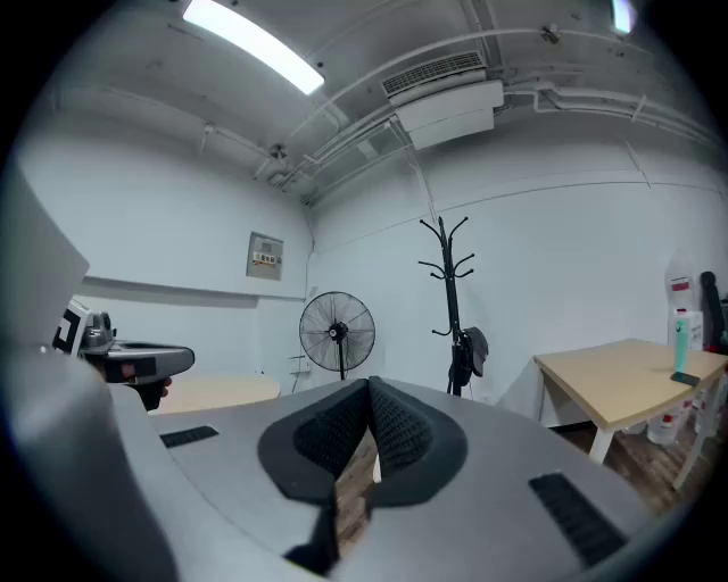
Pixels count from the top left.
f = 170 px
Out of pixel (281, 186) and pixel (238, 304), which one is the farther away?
Pixel (281, 186).
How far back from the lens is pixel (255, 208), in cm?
192 cm.
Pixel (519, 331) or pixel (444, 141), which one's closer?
Pixel (519, 331).
